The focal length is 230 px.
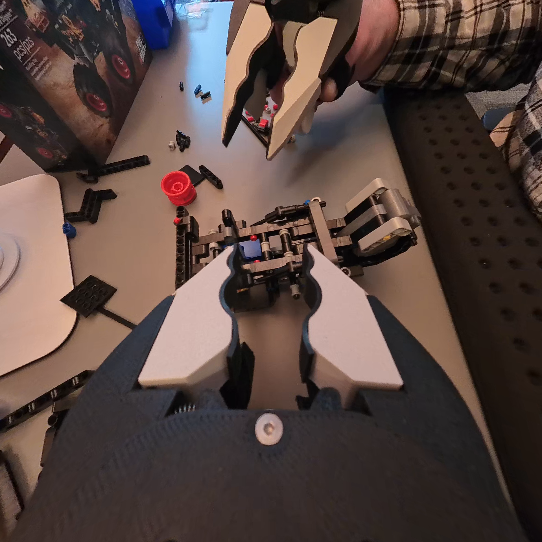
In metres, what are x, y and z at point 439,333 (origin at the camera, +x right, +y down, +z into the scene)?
(0.140, 0.052, 0.189)

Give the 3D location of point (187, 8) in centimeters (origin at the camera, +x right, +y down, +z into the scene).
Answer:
(-16.4, -51.7, 44.7)

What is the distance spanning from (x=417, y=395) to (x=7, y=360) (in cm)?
28.7

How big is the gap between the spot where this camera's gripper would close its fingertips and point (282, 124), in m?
0.099

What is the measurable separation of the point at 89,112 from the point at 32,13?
7.5 cm

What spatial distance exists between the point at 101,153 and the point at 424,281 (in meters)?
0.387

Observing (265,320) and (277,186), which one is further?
(277,186)

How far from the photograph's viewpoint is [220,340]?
7.4 centimetres

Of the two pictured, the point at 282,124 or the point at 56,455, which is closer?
the point at 56,455

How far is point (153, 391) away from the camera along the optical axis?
0.060m

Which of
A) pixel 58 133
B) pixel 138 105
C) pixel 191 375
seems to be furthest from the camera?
pixel 138 105

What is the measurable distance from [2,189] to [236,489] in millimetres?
403

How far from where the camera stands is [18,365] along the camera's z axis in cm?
18.4

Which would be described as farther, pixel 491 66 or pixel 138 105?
pixel 138 105

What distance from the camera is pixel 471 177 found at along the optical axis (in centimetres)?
23.0

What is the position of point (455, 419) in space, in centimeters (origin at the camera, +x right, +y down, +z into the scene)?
(4.4, 3.5, 5.4)

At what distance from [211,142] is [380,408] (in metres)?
0.329

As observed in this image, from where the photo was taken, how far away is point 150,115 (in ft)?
1.058

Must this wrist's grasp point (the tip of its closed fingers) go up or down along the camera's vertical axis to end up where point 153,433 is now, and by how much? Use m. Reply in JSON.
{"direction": "down", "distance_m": 0.050}

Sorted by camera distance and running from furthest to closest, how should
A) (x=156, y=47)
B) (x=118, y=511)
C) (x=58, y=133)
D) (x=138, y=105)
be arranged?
(x=156, y=47) > (x=138, y=105) > (x=58, y=133) > (x=118, y=511)

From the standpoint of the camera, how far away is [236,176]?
27.1 cm

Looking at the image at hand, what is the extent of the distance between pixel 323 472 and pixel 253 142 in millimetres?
325

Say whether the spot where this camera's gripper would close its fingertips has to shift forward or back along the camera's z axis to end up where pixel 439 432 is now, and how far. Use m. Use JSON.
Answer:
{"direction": "back", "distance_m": 0.100}

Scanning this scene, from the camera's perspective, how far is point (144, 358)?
2.69 inches

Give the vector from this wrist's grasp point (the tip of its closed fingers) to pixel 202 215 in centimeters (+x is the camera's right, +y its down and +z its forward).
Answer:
(-7.4, -4.5, 9.6)

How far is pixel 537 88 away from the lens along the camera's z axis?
20.7cm

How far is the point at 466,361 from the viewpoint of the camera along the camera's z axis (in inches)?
7.08
